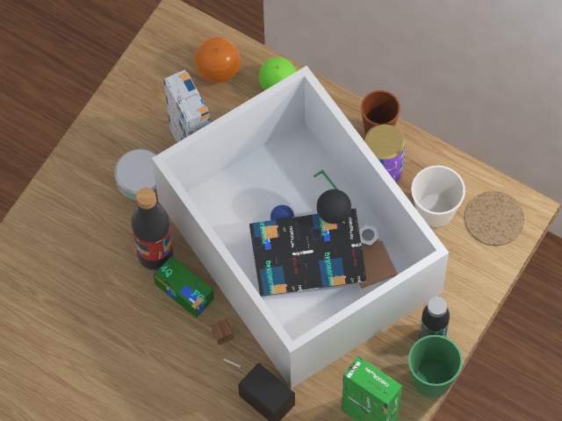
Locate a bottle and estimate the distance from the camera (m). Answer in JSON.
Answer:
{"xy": [151, 231], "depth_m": 3.412}

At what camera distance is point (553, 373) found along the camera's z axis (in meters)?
4.385

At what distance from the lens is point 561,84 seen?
3950 mm

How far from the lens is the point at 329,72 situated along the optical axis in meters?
4.460

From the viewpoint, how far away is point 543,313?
174.71 inches

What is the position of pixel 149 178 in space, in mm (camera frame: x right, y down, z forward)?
(-219, -53, 3577)

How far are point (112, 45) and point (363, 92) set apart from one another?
0.607 meters

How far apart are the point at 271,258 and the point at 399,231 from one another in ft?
0.698

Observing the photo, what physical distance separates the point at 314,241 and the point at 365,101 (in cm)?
25.7

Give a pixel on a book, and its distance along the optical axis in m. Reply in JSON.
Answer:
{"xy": [306, 253], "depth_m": 3.502}

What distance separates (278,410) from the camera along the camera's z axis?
11.106 feet

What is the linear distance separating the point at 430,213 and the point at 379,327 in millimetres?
204

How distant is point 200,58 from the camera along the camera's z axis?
11.940ft

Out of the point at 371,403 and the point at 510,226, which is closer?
the point at 371,403

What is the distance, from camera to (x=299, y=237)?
3501mm

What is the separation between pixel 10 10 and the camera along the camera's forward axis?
4.742m

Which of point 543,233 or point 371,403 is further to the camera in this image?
point 543,233

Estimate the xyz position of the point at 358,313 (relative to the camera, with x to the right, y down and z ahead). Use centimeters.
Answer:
(12.1, 16.1, 335.1)

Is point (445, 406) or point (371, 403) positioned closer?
point (371, 403)
